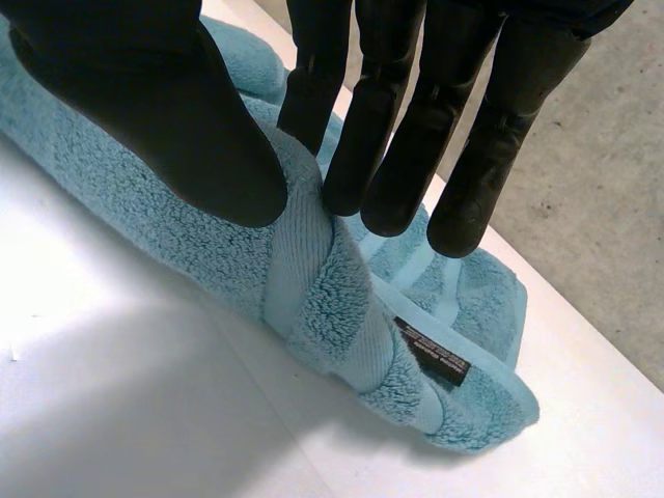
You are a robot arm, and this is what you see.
Which is further into the scene, point 437,173 or point 632,102? Reply in plain English. Answer: Comparing point 632,102 and point 437,173, the more distant object is point 437,173.
Can you tell how far point 587,247 is from the camera, in mm? Reply in plain English. Answer: Point 587,247 sits 570 millimeters from the camera.
Compute the depth of point 560,92 in camera coordinates. In mm, please. Reply in plain English. Answer: Point 560,92 has a depth from the camera of 561 millimeters.
Need depth of point 638,272 from the camera. In mm, please. Reply in plain English. Answer: The z-distance from the camera to point 638,272 is 541 millimeters.
